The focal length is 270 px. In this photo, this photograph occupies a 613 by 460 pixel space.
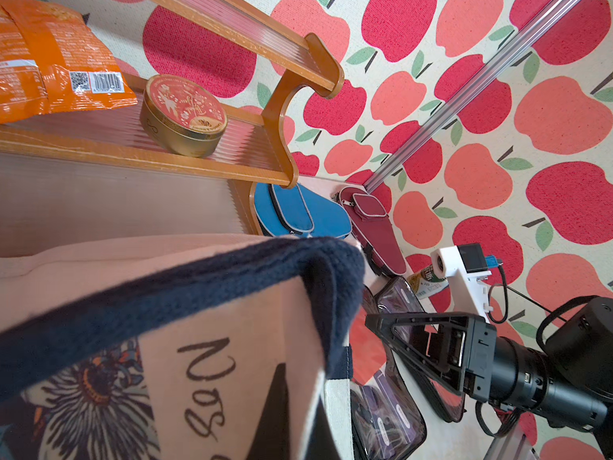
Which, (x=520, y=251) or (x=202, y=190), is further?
(x=520, y=251)

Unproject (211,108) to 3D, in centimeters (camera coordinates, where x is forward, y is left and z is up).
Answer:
(33.4, 12.4, 14.7)

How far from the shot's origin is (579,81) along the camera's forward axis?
0.641m

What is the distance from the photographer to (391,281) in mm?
668

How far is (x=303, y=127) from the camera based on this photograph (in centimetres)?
65.7

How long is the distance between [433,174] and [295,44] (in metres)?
0.656

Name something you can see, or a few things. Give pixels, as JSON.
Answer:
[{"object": "navy handle", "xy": [158, 295]}]

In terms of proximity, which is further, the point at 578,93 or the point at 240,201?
the point at 578,93

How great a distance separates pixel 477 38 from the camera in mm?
665

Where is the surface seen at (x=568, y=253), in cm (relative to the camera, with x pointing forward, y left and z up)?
(66.2, -59.8, -4.9)

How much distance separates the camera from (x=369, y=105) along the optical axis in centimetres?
69.8

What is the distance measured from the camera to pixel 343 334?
90 mm

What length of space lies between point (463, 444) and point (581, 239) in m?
0.492

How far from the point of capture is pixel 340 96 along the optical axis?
2.079 feet

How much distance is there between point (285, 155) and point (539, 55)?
0.715 metres

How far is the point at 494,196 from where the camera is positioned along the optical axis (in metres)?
0.759

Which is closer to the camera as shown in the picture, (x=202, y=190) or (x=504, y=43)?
(x=202, y=190)

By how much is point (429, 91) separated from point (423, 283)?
1.598 feet
